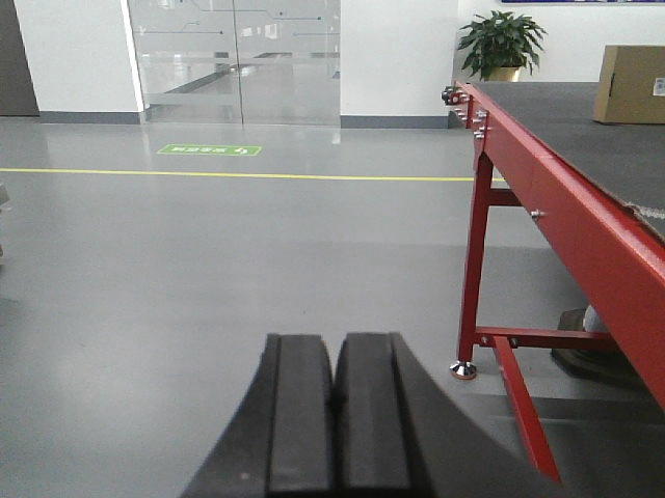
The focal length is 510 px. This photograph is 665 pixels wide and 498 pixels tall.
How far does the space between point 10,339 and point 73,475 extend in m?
0.696

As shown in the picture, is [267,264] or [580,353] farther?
[267,264]

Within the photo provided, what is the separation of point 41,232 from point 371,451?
2810mm

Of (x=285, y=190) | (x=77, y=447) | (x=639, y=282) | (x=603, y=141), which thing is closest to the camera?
(x=639, y=282)

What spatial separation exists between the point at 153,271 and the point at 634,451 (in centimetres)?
173.7

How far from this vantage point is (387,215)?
102.94 inches

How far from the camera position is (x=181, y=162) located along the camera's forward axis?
3.578 meters

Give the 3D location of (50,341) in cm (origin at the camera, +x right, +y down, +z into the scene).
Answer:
(-91.4, 35.9, 168.0)

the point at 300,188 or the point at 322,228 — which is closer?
the point at 322,228

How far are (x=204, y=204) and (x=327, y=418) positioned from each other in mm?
2811

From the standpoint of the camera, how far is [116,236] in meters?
2.456

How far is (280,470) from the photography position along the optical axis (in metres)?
0.080

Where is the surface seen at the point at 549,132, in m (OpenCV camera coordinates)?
(0.426, -0.196, 1.025)

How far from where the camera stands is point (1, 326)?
5.796ft

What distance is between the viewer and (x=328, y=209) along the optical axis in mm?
2718

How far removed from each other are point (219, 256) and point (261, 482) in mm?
2198

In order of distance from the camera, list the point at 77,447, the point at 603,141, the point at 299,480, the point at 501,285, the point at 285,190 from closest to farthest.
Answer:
the point at 299,480
the point at 603,141
the point at 77,447
the point at 501,285
the point at 285,190

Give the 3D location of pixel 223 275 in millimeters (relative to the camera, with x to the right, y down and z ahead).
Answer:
(-438, 177, 2065)

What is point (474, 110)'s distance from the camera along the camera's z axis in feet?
4.702

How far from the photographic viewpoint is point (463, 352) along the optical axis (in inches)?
58.95

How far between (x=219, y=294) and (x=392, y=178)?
1.560 metres

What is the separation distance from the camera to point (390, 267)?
210.4 cm

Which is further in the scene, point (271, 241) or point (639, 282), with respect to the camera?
point (271, 241)
